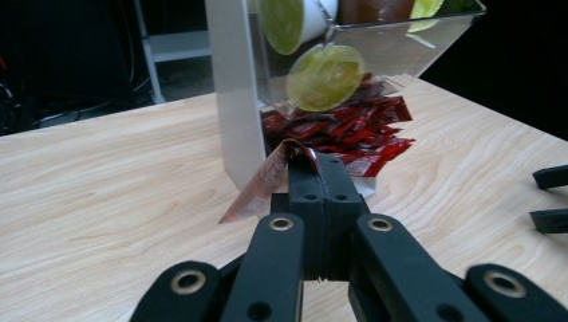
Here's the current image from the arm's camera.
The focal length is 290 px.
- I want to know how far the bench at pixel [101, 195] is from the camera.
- Maybe 31.8 cm.
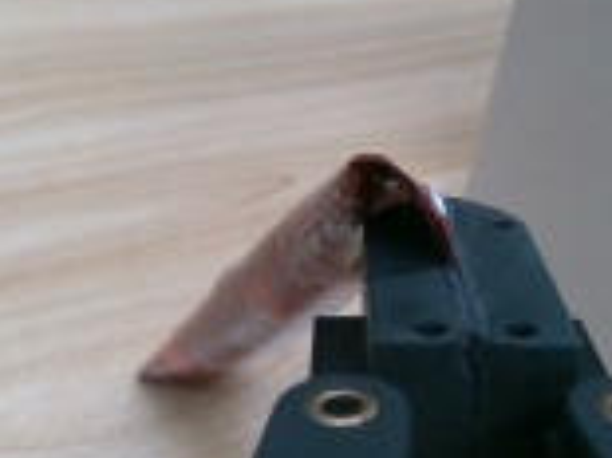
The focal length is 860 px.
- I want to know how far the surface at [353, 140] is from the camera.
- Maybe 28.9 cm.
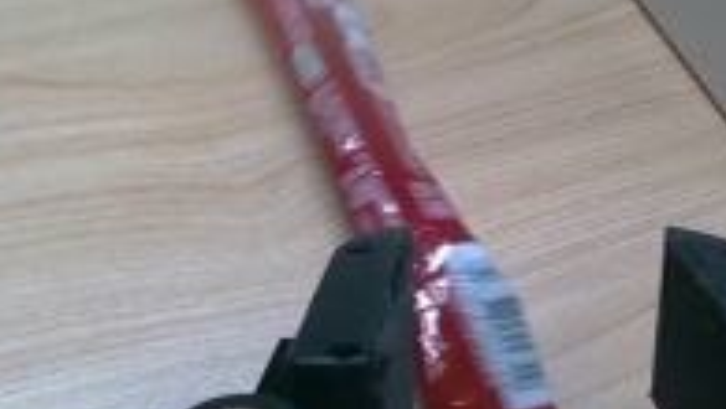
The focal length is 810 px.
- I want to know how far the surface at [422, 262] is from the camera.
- Maybe 15.3 cm.
